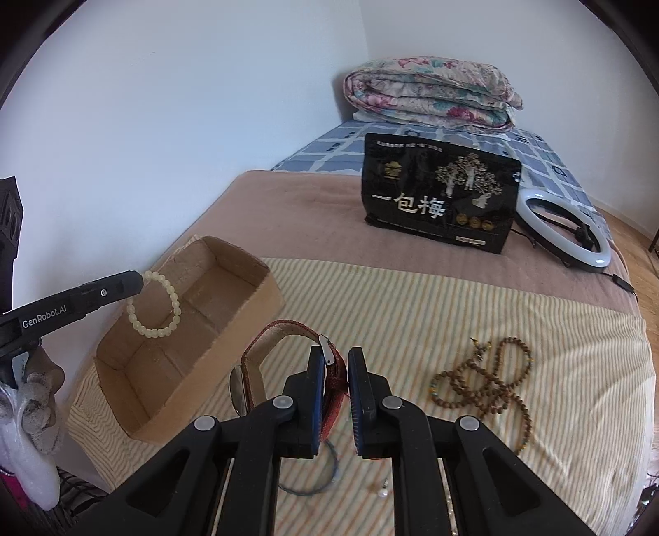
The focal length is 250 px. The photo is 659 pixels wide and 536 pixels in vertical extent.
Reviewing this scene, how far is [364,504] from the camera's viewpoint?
163 millimetres

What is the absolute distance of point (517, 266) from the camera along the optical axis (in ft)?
1.01

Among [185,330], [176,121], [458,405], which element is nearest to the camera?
[458,405]

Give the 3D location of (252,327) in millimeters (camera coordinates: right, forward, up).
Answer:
(-90, 275, -46)

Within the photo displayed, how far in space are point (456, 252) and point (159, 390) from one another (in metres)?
0.46

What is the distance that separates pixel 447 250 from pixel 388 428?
0.33m

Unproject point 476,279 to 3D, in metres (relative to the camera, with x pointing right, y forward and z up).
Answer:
(0.197, 0.306, 0.010)

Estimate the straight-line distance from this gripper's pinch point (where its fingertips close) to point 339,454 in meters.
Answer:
0.14

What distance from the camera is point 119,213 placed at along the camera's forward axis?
13.64 inches

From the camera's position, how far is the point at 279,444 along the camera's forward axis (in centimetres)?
6.5

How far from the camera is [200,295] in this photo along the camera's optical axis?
0.34 m

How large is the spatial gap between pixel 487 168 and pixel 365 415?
34.5 centimetres

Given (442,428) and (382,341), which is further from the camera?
(382,341)

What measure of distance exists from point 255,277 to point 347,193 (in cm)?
27.0

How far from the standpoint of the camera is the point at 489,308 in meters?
0.27

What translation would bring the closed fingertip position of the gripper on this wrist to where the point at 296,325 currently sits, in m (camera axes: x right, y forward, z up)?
(-0.020, 0.001, 0.016)

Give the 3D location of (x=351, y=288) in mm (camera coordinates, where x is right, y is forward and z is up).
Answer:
(25, 325, -2)

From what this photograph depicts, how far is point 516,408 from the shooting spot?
0.613ft

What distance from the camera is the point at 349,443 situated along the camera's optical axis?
8.06 inches

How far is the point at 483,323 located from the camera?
259 millimetres

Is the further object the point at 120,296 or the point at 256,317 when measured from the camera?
the point at 256,317

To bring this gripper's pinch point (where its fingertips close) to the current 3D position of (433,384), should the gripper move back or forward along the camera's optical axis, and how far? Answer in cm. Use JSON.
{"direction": "forward", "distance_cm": 9.6}

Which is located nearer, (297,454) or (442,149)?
(297,454)

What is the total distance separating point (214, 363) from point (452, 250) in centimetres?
35.0

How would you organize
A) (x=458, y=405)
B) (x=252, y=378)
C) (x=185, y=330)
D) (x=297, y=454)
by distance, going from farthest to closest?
1. (x=185, y=330)
2. (x=458, y=405)
3. (x=252, y=378)
4. (x=297, y=454)

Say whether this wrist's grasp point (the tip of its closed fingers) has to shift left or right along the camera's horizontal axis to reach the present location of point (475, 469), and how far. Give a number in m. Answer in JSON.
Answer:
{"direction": "right", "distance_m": 0.036}

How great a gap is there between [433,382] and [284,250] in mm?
287
